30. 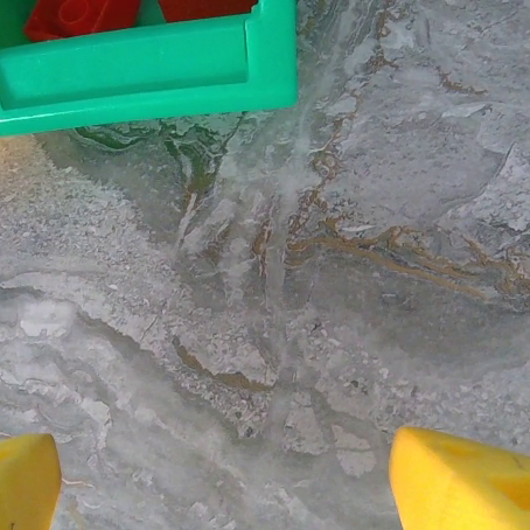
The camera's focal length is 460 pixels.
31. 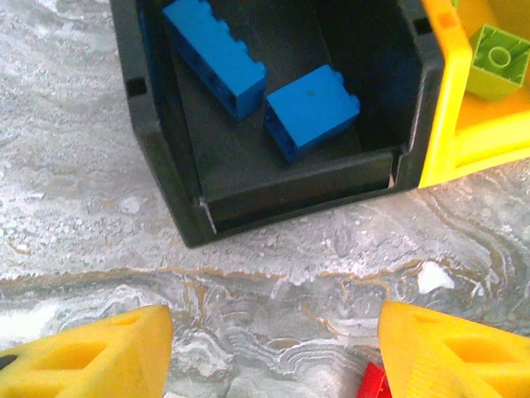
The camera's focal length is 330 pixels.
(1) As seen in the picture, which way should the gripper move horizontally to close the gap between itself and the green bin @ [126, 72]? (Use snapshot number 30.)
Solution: left
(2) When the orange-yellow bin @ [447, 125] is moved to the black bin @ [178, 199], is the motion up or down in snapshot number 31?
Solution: down
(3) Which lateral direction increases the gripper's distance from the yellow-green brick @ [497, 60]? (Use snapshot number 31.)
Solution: left
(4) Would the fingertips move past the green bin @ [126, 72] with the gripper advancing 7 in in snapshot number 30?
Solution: yes
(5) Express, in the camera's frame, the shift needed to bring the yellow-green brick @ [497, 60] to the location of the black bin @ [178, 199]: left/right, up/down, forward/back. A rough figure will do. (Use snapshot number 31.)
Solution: left by 7 in, down by 3 in and back by 2 in
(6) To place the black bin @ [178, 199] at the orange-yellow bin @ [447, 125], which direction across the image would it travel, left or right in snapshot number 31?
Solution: right
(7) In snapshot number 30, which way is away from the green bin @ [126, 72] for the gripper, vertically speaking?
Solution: down
